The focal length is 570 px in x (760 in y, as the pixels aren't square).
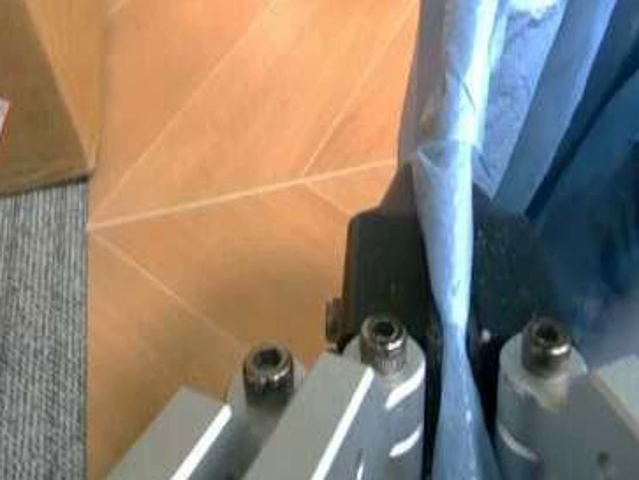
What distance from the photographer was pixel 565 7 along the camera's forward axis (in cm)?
16.1

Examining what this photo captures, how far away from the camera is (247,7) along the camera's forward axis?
67.1 cm

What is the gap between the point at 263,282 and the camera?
522 millimetres

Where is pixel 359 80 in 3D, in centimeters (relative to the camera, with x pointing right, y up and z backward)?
(4.6, 13.4, -62.8)

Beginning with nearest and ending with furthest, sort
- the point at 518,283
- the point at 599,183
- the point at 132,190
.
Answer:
the point at 518,283, the point at 599,183, the point at 132,190

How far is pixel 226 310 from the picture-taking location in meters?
0.510

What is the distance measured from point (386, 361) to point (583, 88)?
12.6cm

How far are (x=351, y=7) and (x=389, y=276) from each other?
60.9 cm

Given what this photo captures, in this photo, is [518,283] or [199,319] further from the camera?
[199,319]

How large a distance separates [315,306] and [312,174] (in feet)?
0.359

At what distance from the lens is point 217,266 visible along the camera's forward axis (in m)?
0.528

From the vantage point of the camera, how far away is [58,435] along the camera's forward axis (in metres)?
0.467

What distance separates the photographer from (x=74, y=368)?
0.489 meters

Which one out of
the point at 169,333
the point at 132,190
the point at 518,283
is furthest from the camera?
the point at 132,190

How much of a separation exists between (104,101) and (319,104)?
21.8cm

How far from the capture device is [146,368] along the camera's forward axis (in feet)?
1.601

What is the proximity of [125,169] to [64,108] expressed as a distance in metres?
0.081

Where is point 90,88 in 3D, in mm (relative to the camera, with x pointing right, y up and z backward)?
(-215, 108, -560)

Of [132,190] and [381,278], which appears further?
[132,190]

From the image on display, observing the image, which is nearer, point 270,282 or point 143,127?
point 270,282

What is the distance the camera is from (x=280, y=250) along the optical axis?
1.756ft

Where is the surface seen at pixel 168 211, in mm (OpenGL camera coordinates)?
(-139, 21, -551)

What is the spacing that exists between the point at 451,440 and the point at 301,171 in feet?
1.592
